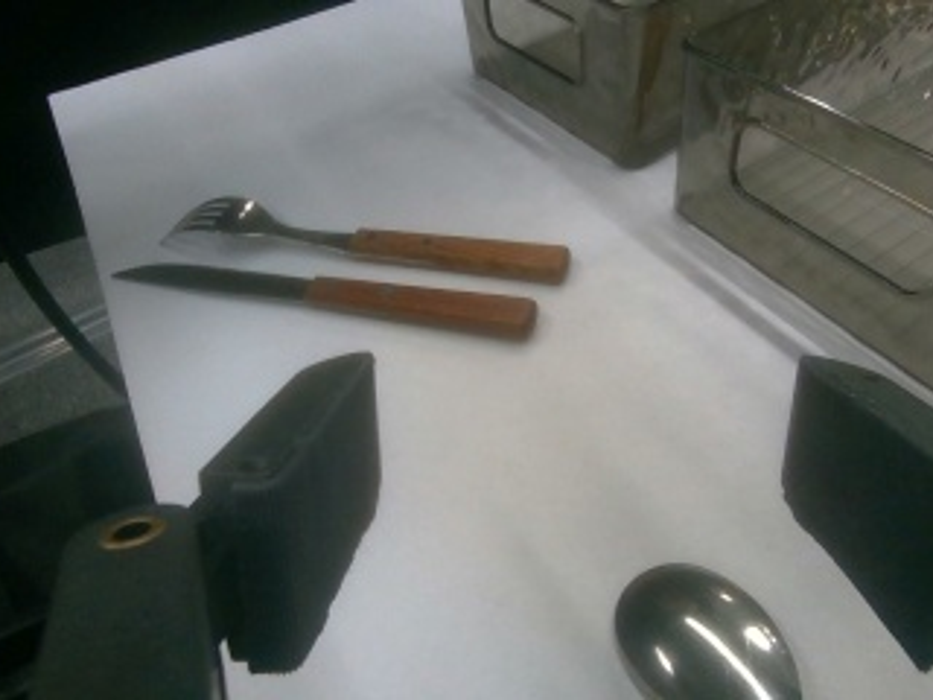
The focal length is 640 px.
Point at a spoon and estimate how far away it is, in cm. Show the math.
Pixel: (704, 648)
Opposite edges: (616, 631), (777, 631)
Size in pixels = 777 − 616 = 161 px
Real size ≈ 4.3 cm
Distance = focal length × real size ÷ size in pixels = 640 × 4.3 ÷ 161 = 17.1 cm
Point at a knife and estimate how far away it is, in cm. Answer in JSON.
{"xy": [491, 313], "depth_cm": 24.2}
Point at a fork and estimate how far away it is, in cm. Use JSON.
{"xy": [231, 214], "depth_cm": 29.5}
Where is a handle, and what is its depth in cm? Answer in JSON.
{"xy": [485, 255], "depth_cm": 26.6}
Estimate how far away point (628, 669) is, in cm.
16.9
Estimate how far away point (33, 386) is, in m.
1.174
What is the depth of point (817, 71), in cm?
28.7
